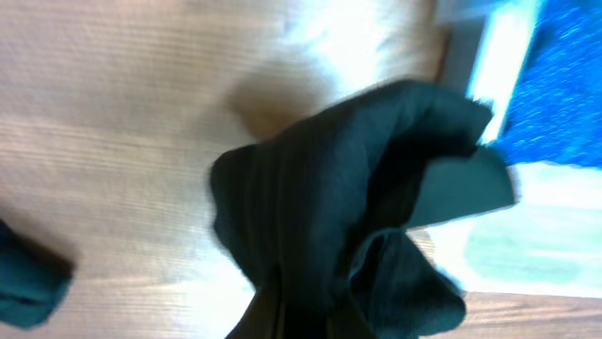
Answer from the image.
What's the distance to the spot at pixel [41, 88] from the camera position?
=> roughly 273 mm
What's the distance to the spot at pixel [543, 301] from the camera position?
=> roughly 391 mm
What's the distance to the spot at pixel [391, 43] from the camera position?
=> roughly 282 mm
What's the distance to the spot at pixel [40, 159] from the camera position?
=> roughly 292 mm
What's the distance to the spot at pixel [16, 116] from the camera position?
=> roughly 279 mm
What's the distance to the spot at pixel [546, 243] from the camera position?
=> roughly 361 mm
